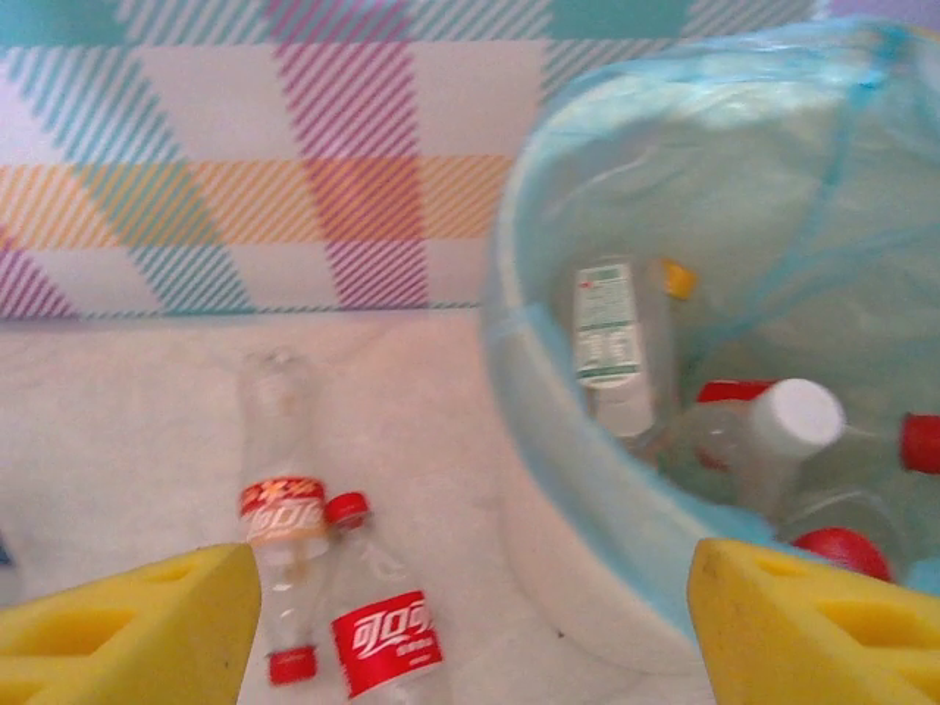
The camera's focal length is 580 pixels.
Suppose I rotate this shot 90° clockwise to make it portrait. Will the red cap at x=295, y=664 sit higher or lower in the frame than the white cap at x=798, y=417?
Higher.
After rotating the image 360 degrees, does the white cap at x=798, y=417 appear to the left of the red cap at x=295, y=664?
No.
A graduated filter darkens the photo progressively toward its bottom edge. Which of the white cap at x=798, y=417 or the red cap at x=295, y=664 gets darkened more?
The red cap.
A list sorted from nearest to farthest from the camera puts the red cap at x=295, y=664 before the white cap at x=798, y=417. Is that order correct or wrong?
Wrong.
